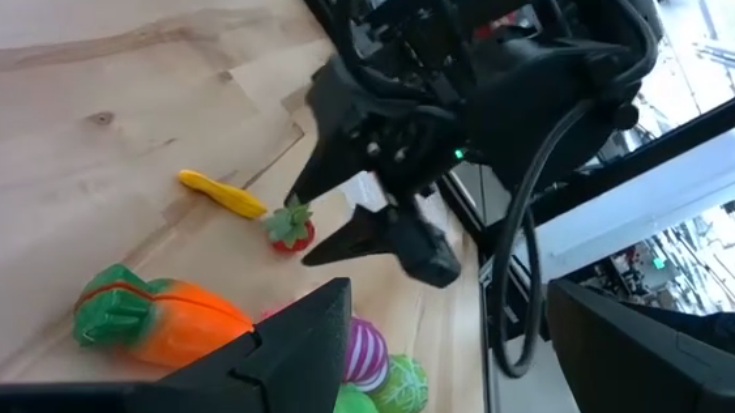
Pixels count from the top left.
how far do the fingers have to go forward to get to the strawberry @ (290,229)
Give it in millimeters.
198 mm.
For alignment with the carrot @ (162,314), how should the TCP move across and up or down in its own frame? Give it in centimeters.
It's 12.3 cm left and 4.8 cm down in the gripper's frame.
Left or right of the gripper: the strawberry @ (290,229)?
Left for the strawberry @ (290,229).
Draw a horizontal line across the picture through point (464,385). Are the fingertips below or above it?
The fingertips appear above point (464,385) in the picture.
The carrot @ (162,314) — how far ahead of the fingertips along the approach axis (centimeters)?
Estimated 6.6 cm.
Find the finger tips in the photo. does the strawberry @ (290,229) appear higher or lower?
In the photo, the strawberry @ (290,229) appears higher than the finger tips.
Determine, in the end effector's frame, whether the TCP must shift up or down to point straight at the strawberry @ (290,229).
The gripper should go down.
